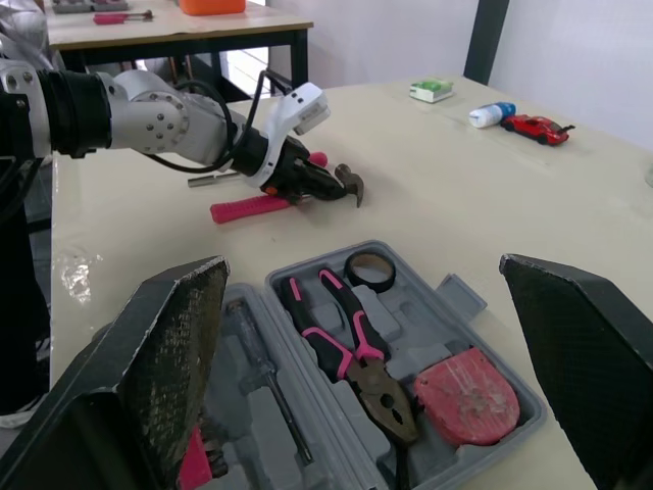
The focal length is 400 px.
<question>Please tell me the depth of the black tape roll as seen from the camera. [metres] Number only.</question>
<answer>0.356</answer>
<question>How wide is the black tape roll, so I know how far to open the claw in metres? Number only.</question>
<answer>0.044</answer>
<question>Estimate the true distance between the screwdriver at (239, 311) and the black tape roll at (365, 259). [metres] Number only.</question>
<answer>0.119</answer>
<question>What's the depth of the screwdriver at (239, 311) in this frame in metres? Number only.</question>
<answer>0.315</answer>
